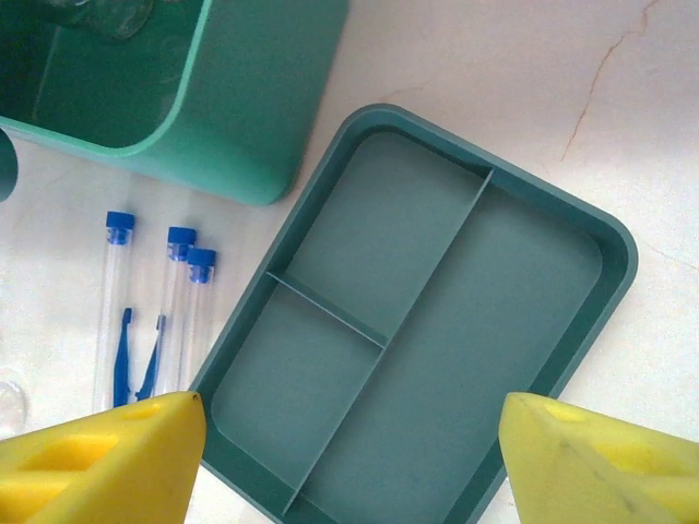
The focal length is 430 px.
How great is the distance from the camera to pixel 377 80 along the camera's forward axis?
0.812ft

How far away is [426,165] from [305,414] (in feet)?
0.510

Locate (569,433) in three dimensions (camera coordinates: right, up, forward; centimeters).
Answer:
(3.7, -2.9, 7.1)

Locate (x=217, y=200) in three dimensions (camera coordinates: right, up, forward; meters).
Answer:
(-0.080, 0.038, 0.265)

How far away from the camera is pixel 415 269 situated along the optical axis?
23.5cm

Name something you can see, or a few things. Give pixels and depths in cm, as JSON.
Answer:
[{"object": "divided tray", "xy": [524, 284], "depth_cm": 22.1}, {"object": "bench", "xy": [612, 66], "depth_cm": 22.0}]

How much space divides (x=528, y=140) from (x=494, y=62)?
0.048 metres

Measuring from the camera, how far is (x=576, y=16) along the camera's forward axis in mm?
226

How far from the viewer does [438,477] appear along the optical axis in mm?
225

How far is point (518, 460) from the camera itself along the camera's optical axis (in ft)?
0.281

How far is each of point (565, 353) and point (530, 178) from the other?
0.274 feet

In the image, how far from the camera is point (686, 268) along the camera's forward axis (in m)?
0.208

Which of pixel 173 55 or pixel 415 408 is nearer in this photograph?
pixel 415 408

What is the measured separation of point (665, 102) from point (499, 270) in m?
0.117

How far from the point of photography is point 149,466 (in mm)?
71

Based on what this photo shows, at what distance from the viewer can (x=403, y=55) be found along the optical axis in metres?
0.245

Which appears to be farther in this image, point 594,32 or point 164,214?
point 164,214

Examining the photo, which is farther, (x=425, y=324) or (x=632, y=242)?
(x=425, y=324)
